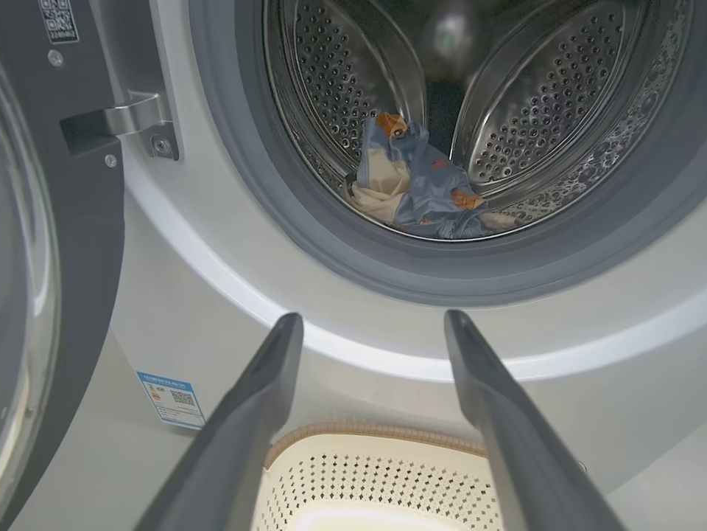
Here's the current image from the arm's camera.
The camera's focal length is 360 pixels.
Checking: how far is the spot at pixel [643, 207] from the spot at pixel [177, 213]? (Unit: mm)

About 322 millimeters

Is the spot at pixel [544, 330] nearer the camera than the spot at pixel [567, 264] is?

No

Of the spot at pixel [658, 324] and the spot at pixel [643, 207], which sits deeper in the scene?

The spot at pixel [658, 324]

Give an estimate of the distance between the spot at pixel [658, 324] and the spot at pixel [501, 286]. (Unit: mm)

About 118 millimeters

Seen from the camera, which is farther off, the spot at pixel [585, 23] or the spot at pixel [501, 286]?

The spot at pixel [585, 23]

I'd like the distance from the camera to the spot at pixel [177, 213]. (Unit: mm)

About 277 millimeters

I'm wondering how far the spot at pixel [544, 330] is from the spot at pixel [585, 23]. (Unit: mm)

About 361 millimeters

